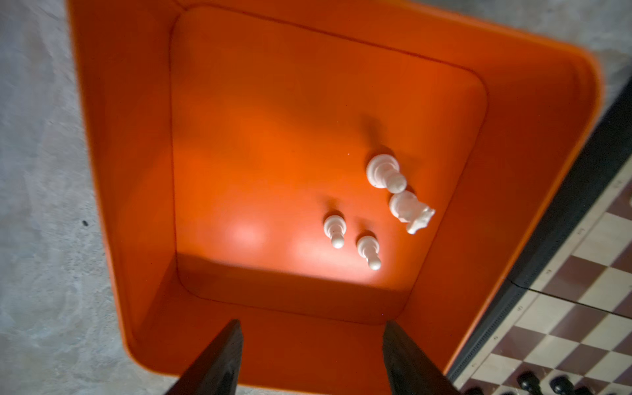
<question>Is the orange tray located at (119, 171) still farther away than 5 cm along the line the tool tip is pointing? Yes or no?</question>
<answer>no</answer>
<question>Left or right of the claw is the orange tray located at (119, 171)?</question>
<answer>left</answer>
